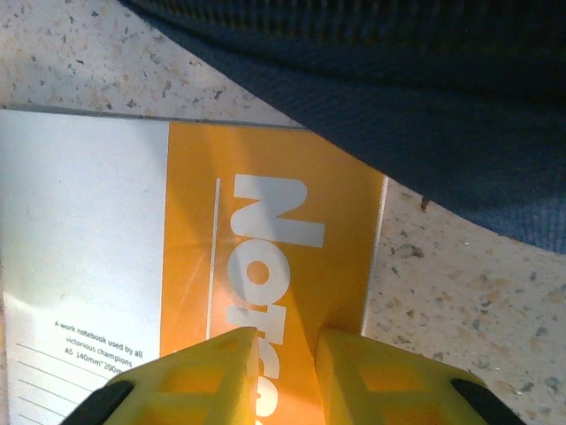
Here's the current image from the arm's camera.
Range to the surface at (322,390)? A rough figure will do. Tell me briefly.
Looks like 3 inches.

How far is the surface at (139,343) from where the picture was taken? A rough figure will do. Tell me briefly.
5 inches.

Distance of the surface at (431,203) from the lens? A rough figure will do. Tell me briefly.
Its depth is about 3 inches.

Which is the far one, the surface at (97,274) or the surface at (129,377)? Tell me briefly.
Looks like the surface at (97,274).

